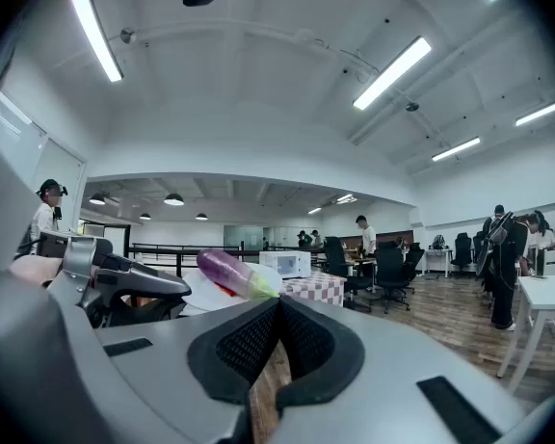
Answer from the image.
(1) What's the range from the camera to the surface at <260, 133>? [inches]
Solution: 96.6
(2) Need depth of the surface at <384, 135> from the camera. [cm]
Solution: 266.4
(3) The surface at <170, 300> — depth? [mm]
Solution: 144
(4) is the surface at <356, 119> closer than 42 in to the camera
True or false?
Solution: False
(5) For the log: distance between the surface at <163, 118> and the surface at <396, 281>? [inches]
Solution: 194.5
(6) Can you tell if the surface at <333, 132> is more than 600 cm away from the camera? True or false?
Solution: False
